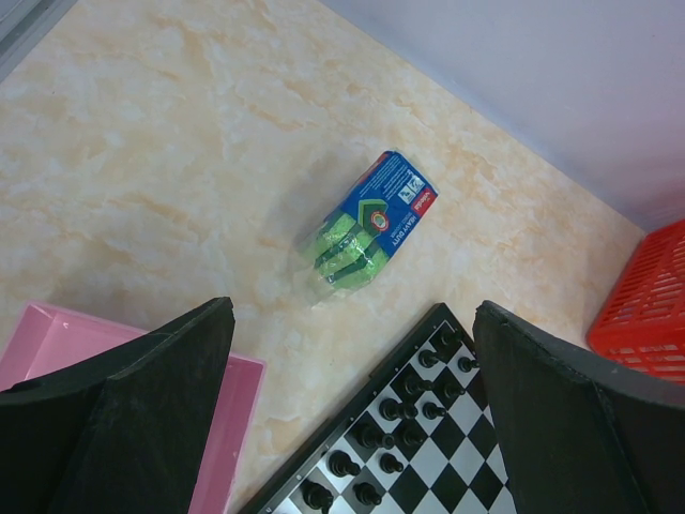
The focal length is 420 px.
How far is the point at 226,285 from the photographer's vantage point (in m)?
0.363

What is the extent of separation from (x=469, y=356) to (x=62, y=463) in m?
0.414

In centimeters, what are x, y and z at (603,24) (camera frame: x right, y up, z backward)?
(26.8, 24.5, -43.4)

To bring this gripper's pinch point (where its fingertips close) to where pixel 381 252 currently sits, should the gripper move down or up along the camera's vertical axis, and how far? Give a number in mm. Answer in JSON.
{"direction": "up", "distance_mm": 24}

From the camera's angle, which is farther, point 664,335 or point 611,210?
point 611,210

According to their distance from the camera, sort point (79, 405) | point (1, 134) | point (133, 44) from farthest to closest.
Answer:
point (133, 44) → point (1, 134) → point (79, 405)

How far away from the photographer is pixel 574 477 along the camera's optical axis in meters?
0.081

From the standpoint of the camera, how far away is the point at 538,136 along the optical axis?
1.937ft

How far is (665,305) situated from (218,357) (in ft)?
1.740

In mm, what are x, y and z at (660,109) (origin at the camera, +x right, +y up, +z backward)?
(375, 177, -496)

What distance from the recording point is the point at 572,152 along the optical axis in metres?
0.598

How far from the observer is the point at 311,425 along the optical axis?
1.190 feet

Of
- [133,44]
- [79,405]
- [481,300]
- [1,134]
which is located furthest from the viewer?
[481,300]

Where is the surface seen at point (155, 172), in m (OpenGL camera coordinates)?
(-0.167, 0.074, -0.362)

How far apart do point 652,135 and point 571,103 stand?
11.3 centimetres

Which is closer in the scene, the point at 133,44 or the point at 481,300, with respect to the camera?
the point at 133,44

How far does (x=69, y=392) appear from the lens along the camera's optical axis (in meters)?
0.068

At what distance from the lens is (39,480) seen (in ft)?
0.206

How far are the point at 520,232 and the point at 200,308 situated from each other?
494 mm

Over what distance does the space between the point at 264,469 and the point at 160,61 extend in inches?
14.83

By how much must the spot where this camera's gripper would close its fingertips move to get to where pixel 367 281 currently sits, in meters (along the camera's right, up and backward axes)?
(0.015, 0.000, -0.197)

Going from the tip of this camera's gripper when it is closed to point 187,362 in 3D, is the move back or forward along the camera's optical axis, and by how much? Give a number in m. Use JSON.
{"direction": "back", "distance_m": 0.038}

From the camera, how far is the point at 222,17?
433mm

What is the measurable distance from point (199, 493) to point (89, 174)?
264mm

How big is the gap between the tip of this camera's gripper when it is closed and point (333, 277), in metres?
0.217

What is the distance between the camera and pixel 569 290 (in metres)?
0.554

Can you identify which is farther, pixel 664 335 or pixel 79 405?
pixel 664 335
